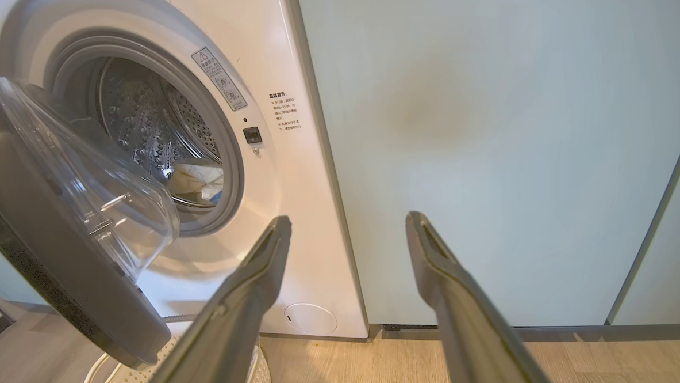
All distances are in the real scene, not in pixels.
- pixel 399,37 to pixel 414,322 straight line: 48.7 cm
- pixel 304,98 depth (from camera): 32.7 cm
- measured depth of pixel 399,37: 27.8 cm
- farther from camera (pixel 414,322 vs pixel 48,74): pixel 414,322
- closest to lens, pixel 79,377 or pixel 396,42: pixel 396,42
